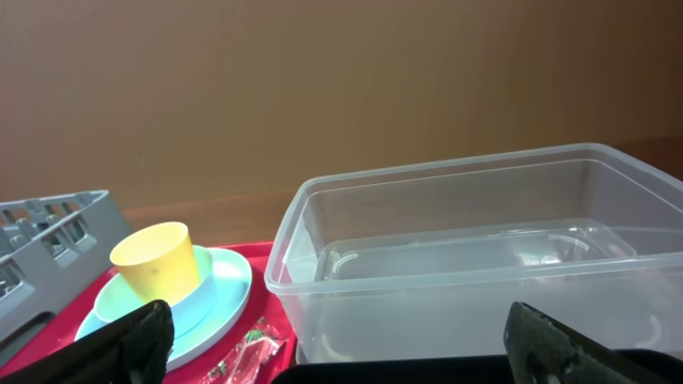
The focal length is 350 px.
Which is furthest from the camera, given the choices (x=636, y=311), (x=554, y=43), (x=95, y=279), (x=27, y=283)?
(x=554, y=43)

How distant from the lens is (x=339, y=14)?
51.8 centimetres

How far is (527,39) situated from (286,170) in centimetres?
44.2

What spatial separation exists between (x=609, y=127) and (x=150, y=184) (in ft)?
2.703

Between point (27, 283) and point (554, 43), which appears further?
point (554, 43)

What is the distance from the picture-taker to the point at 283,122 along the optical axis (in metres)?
0.603

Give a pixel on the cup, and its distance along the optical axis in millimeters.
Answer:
[158, 261], 325 millimeters

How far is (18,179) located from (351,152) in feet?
2.275

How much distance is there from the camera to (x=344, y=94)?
0.572 meters

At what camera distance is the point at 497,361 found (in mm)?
232

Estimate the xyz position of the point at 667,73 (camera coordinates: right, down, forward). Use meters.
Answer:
(0.484, -0.176, 0.515)

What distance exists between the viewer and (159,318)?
0.088 meters

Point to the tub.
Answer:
[482, 265]

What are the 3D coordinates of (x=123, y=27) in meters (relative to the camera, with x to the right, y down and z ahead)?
(-0.353, -0.267, 0.553)

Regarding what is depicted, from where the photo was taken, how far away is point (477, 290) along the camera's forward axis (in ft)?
0.745

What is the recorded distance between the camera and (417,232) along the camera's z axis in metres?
0.429

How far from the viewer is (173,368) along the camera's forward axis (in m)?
0.310

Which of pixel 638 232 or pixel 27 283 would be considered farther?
pixel 27 283

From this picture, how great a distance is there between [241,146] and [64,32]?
0.336 meters
